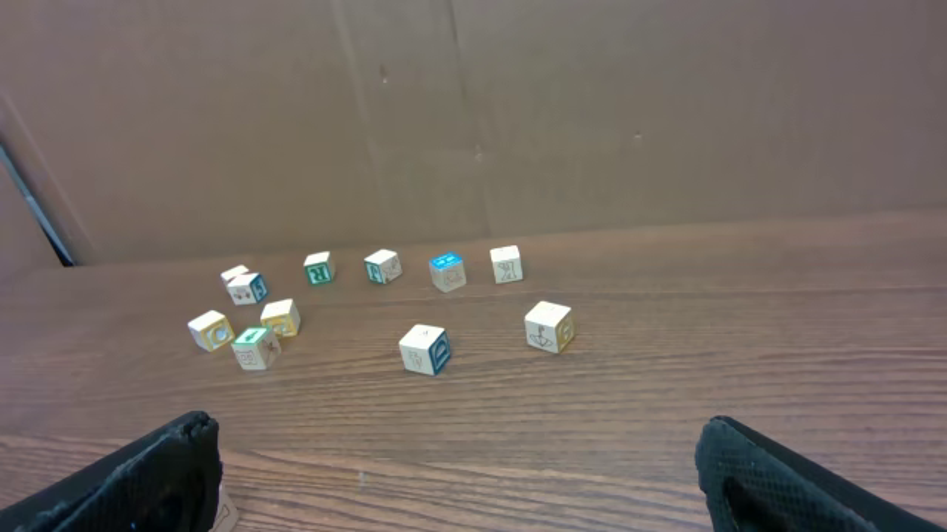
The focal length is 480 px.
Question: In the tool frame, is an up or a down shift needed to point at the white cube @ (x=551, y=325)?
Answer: It's down.

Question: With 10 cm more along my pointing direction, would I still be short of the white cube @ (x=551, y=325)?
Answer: yes

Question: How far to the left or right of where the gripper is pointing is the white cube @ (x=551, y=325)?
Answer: It's 66 mm right.

